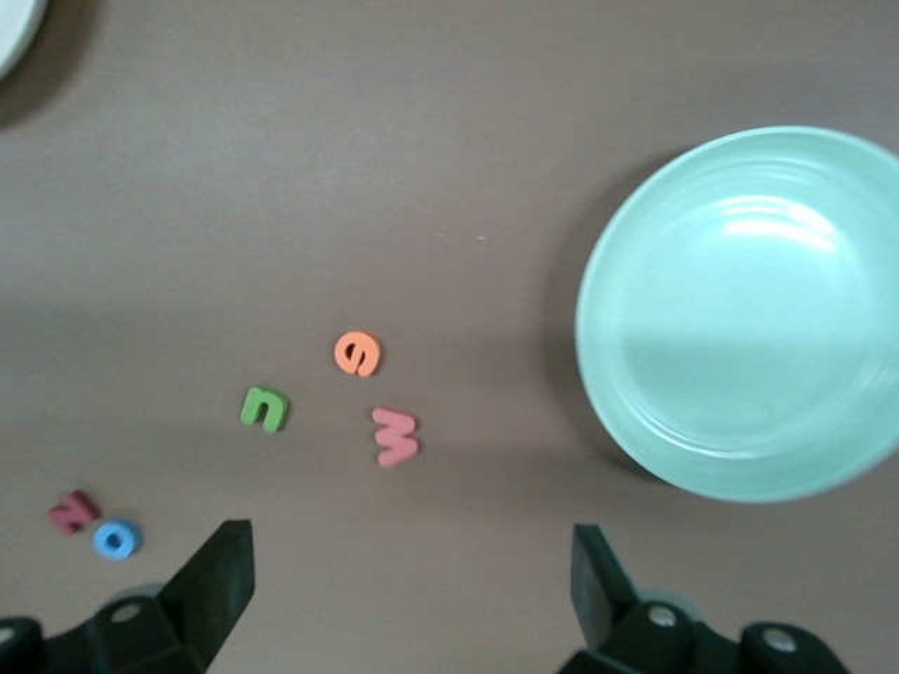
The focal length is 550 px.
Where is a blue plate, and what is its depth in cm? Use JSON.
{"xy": [738, 322], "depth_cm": 30.4}
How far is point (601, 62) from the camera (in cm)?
28.8
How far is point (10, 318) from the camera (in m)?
0.328
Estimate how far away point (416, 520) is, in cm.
33.8
